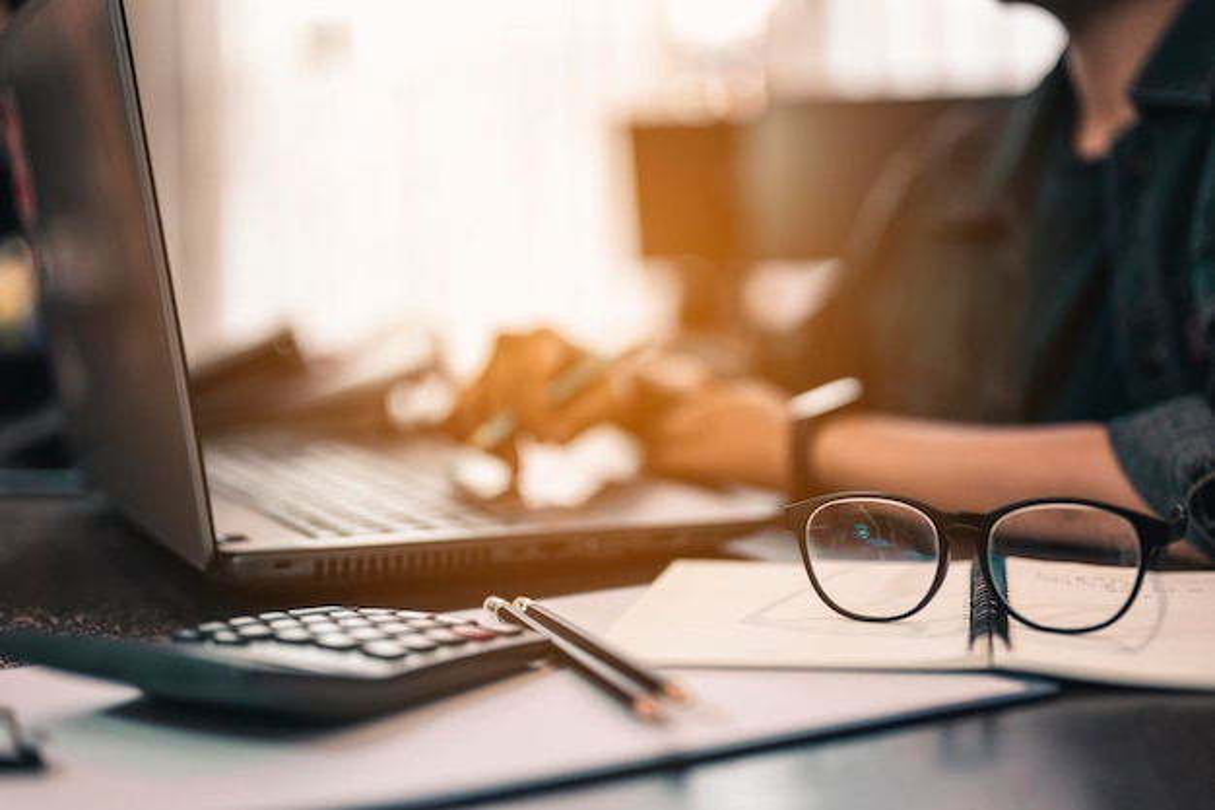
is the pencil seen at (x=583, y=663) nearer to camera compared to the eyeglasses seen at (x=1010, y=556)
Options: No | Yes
Yes
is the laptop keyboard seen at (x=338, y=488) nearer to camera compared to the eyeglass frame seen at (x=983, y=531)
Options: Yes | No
No
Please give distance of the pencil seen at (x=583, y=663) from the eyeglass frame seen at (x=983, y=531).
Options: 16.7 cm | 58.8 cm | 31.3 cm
16.7 cm
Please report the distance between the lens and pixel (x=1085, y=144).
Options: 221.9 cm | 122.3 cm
122.3 cm
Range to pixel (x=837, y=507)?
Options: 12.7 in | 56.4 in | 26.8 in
26.8 in
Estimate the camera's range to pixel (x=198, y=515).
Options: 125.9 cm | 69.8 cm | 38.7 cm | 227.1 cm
69.8 cm
